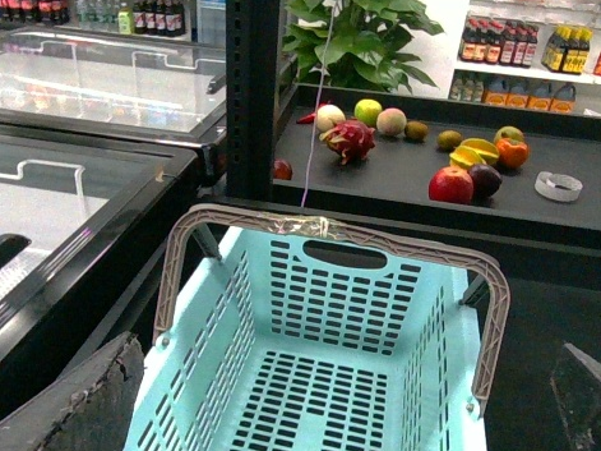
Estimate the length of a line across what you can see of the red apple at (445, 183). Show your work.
Actual size ≈ 9.1 cm
Opposite edges: (430, 182), (472, 187)
Size in the image = √((472 - 430)² + (187 - 182)²) = 42 px
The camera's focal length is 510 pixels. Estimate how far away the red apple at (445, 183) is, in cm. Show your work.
Depth = focal length × actual size / size in the image = 510 × 9.1 / 42 = 110.5 cm
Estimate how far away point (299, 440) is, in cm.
60.8
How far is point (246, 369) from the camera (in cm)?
68.8
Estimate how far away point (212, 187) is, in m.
0.998
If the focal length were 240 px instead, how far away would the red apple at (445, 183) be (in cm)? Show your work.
Depth = focal length × actual size / size in the image = 240 × 9.1 / 42 = 52.0 cm
